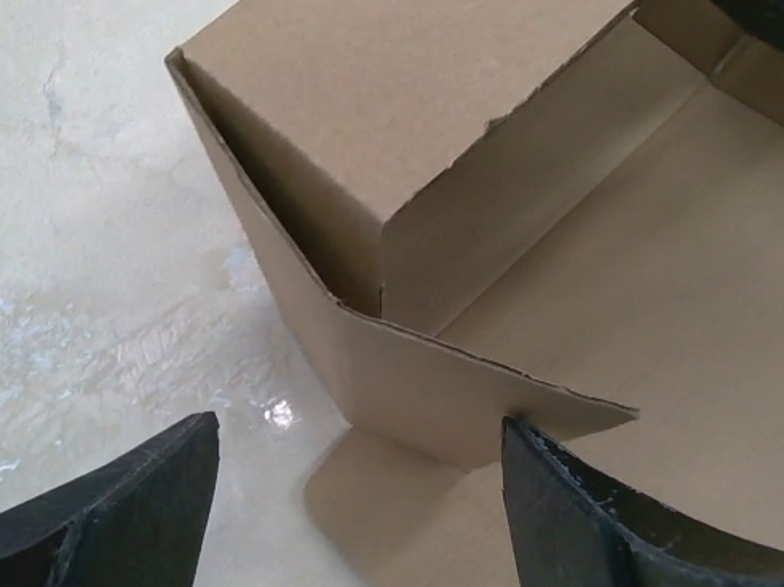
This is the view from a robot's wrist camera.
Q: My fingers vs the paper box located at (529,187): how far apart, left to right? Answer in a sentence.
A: With respect to the gripper tips, the lateral displacement of the paper box located at (529,187) is 7.9 cm to the right.
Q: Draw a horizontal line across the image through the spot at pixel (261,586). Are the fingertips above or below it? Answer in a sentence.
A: The fingertips appear above the spot at pixel (261,586) in the image.
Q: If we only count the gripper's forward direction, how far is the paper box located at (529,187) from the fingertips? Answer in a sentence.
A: For the fingertips to be even with the paper box located at (529,187), the arm must advance 18.2 cm.
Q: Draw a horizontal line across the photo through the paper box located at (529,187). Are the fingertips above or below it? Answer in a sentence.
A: In the photo, the fingertips are below the paper box located at (529,187).
